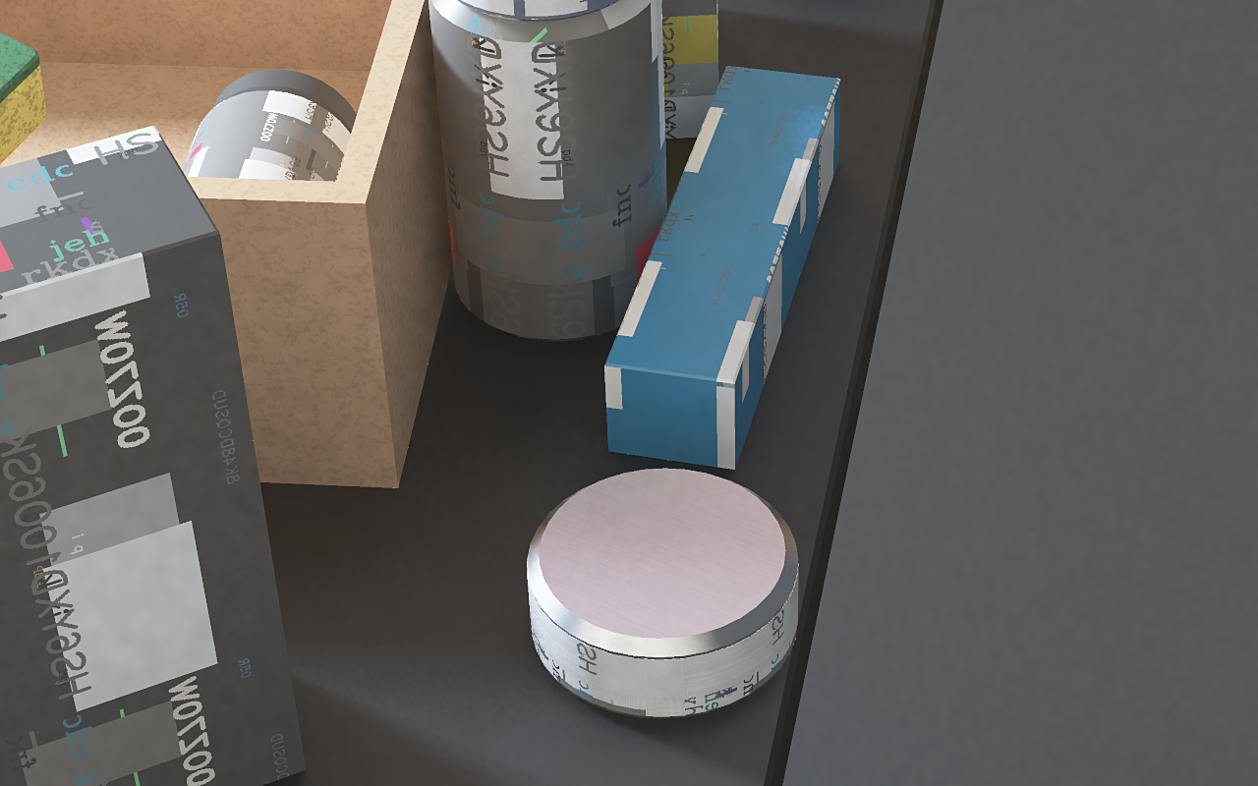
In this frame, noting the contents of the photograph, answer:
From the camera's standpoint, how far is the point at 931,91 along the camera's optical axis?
2.336 metres

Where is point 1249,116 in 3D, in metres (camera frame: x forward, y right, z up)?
(2.293, 0.523, 0.233)

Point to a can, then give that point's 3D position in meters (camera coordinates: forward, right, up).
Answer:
[663, 592], at (0.835, 0.011, -0.061)

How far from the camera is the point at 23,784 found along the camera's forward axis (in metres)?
0.782

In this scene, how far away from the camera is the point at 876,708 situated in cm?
178.9

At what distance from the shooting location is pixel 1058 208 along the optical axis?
2202 mm

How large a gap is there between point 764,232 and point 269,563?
0.873 feet

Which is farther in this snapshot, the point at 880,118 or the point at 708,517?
the point at 880,118

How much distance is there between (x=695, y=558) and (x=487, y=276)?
0.170 metres

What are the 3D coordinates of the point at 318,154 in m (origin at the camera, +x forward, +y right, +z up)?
(0.981, -0.112, 0.086)

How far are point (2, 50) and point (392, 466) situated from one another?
0.712ft

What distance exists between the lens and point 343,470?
36.40 inches

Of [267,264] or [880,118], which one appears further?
[880,118]

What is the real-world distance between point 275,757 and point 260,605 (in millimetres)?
63

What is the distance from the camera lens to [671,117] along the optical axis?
3.521 ft

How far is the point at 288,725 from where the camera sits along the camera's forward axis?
81.5 cm

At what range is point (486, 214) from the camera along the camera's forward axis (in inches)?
37.42

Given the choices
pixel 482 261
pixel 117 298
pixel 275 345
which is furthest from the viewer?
pixel 482 261
